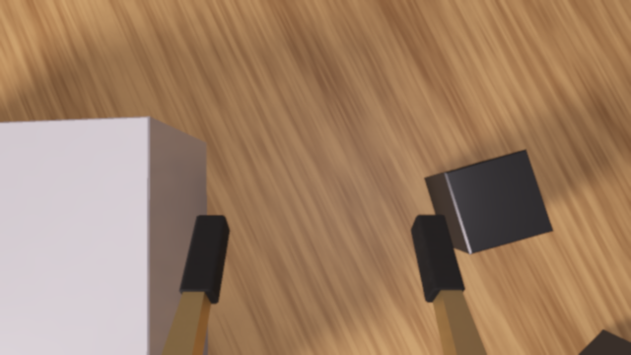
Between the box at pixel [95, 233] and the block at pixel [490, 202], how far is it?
19.9 cm
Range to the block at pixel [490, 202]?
19.6 cm
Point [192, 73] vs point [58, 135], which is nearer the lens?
point [58, 135]
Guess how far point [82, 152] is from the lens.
17.3 cm
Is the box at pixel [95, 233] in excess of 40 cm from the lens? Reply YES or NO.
NO
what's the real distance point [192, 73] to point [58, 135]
10.4 cm
